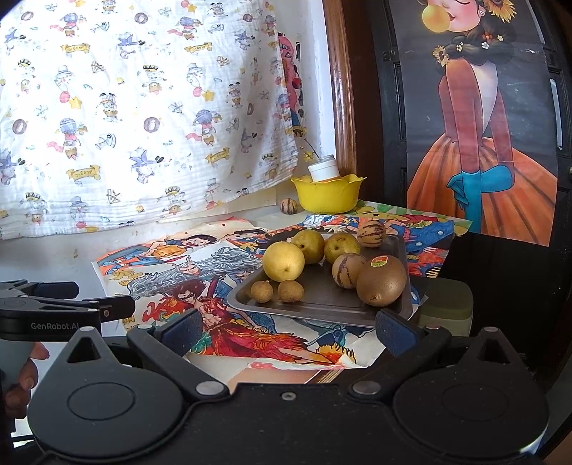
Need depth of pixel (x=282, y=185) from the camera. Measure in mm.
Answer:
About 802 mm.
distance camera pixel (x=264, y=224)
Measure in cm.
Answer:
About 68.8 cm.
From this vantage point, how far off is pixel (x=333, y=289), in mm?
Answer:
About 331 mm.
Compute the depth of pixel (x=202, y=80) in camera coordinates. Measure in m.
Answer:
About 0.501 m.
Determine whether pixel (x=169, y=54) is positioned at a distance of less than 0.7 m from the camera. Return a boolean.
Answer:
True
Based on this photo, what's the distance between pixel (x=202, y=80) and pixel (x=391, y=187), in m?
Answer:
About 0.783 m.
